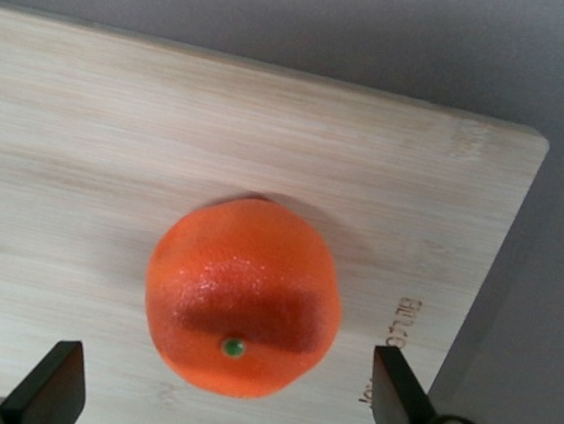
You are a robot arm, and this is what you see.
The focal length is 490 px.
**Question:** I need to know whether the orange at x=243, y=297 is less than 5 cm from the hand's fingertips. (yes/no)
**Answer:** Yes

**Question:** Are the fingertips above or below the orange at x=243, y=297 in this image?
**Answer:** Below

